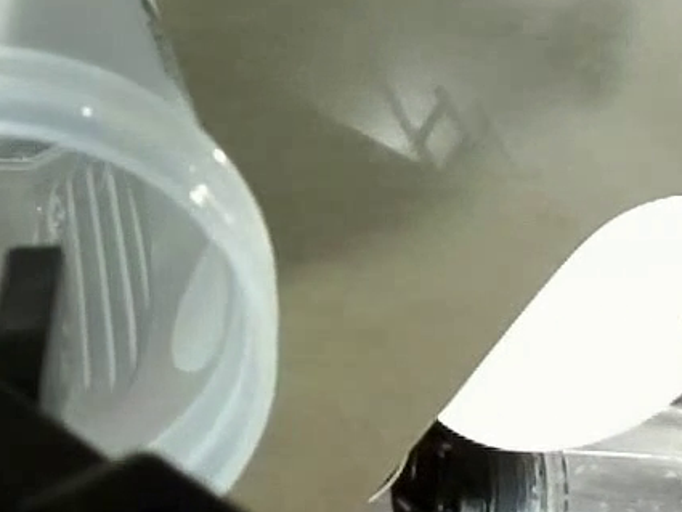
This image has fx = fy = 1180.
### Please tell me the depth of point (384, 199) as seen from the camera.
13.1in

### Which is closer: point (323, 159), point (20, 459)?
point (20, 459)

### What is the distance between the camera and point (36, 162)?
11.3in

